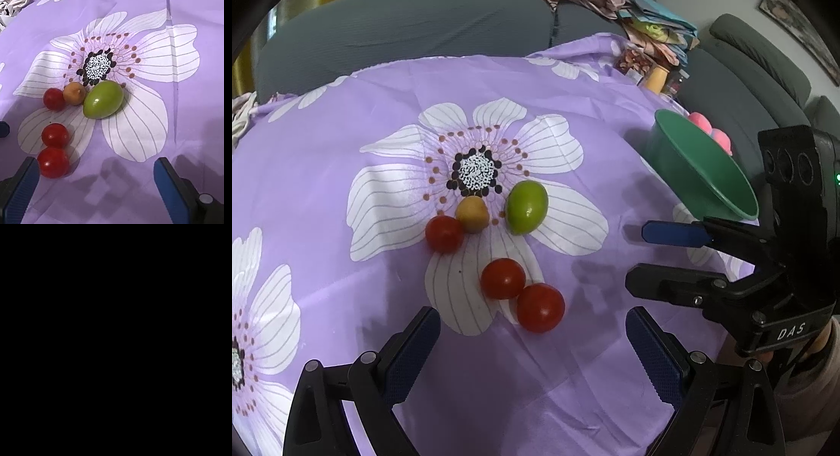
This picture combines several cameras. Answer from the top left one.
### Would you mind estimating how wide the green fruit at <103, 99> is, in mm? Digits only.
46

### Edge to edge, how wide is the small yellow-brown fruit at <74, 93>, in mm? Digits only.
27

### Along the viewing direction, how far away is the small yellow-brown fruit at <74, 93>, in mm? Digits only.
213

